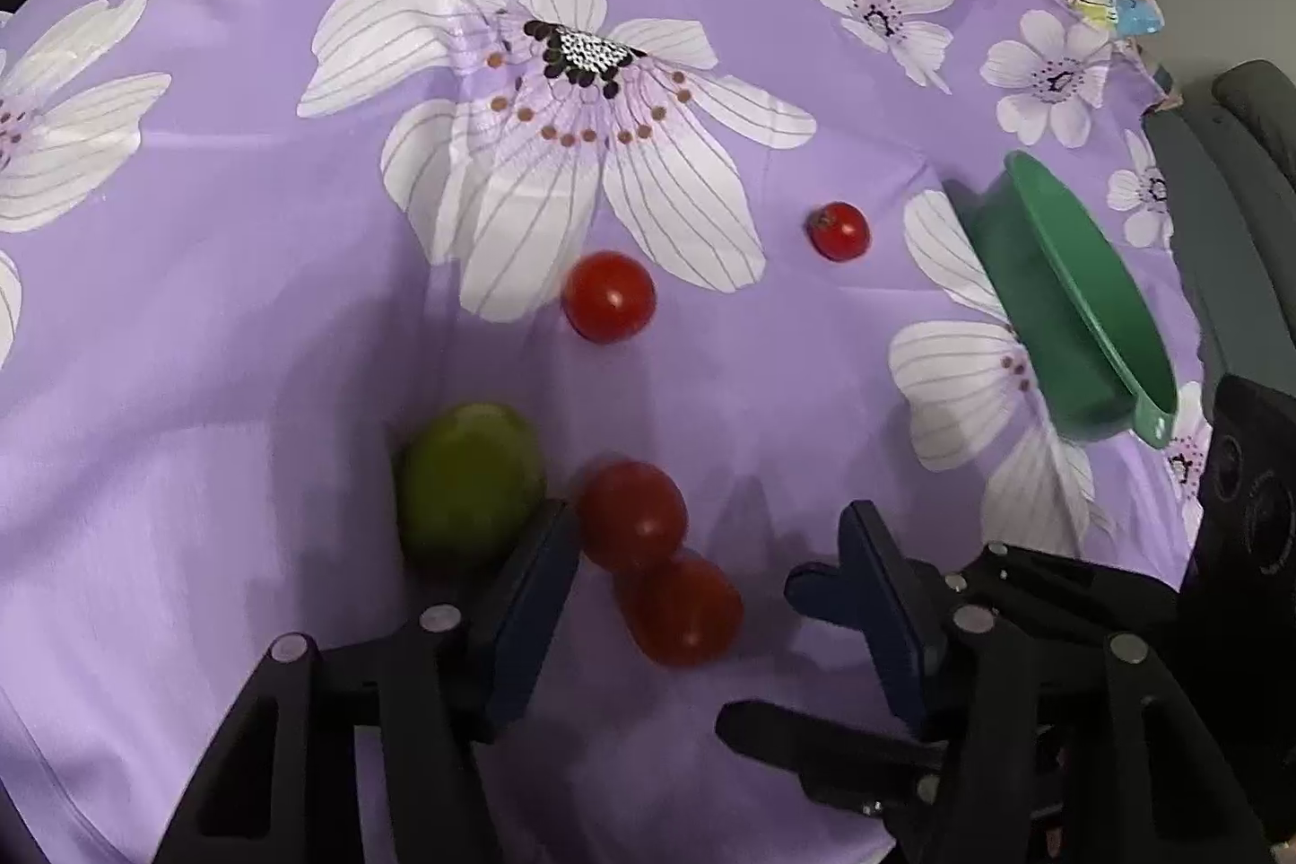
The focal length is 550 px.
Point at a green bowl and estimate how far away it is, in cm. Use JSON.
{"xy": [1072, 301], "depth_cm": 23.3}
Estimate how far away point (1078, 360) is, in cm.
24.2
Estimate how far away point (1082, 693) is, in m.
0.06
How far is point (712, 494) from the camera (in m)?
0.16
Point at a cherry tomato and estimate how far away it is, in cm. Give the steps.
Pixel: (608, 298)
Endpoints: (562, 297), (655, 297)
Size in the image = 655 - 562 = 93 px
Real size ≈ 2.8 cm
Distance from the camera = focal length × real size / size in the image = 550 × 2.8 / 93 = 16.6 cm
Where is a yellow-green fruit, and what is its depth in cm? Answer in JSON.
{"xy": [474, 475], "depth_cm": 9.9}
